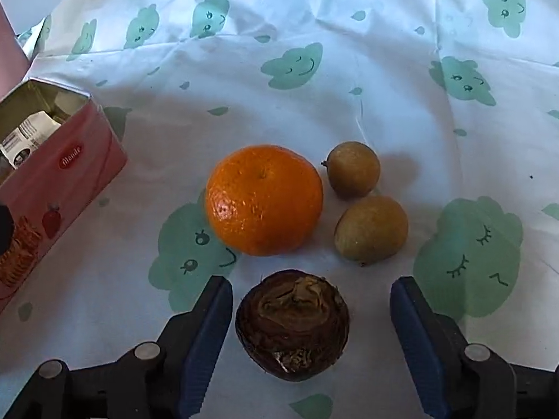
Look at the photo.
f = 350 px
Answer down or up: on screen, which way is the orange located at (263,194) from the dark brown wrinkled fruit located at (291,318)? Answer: up
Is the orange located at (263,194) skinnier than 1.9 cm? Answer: no
